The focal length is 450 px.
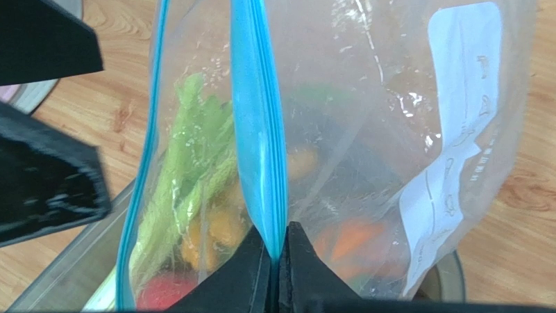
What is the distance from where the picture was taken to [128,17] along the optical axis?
50.1cm

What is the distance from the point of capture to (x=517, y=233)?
1.202 feet

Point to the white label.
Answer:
(461, 110)

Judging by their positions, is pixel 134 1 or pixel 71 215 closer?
pixel 71 215

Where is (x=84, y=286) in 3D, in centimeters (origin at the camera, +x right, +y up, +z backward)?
(-15.8, -10.6, -35.7)

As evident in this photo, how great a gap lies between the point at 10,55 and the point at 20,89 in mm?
410

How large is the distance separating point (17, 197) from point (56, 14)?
75 millimetres

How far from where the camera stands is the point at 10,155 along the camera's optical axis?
0.069m

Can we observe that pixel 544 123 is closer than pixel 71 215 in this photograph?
No

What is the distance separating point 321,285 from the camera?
91 mm

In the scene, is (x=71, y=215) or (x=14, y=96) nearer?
(x=71, y=215)

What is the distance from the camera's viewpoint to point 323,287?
9.0 cm

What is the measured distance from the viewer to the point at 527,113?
39.2cm

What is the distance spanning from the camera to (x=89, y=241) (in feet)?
1.178

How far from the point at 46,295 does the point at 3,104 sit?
32.1 centimetres

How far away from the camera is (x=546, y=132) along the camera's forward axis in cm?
38.4

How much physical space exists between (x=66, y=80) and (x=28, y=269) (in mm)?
205

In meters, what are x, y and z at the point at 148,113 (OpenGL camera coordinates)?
(-0.131, 0.043, -0.453)
